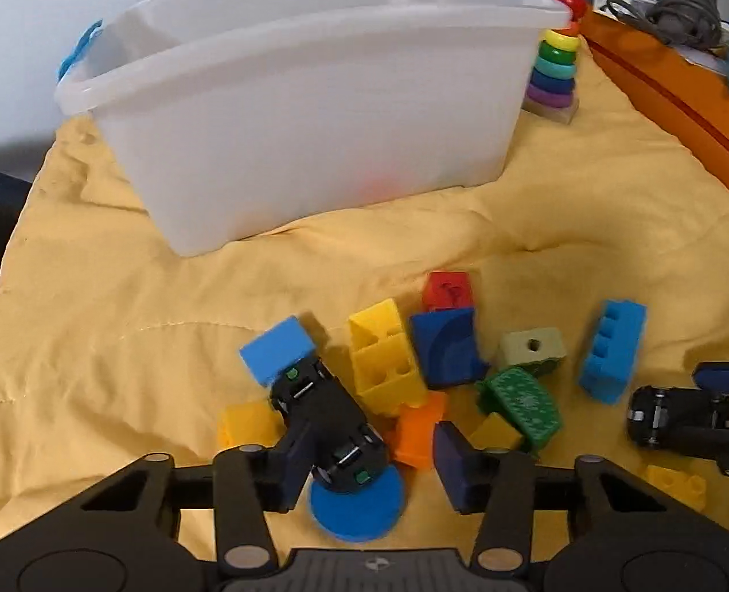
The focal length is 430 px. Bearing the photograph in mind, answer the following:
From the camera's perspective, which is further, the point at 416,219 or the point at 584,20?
the point at 584,20

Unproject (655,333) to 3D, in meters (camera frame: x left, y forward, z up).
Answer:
(-0.158, 0.194, -0.016)

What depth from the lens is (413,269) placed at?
0.223m

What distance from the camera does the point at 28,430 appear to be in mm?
176

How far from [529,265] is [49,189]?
0.379m

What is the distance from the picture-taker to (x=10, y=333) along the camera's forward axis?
0.216 m

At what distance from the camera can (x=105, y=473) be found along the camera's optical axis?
0.161m

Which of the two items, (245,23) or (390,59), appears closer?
(390,59)

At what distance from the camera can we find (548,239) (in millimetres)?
237

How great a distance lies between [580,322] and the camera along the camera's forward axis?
0.201 meters

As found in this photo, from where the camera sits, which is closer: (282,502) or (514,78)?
(282,502)

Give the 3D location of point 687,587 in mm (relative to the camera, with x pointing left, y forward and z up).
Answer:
(-50, 40, -43)

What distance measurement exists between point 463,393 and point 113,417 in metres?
0.170

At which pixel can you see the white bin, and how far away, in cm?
(315, 99), 19.1 cm

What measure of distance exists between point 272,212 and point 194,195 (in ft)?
0.157

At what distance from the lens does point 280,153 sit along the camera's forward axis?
212 mm

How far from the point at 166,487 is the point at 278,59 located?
168mm

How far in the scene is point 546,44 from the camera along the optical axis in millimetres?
306
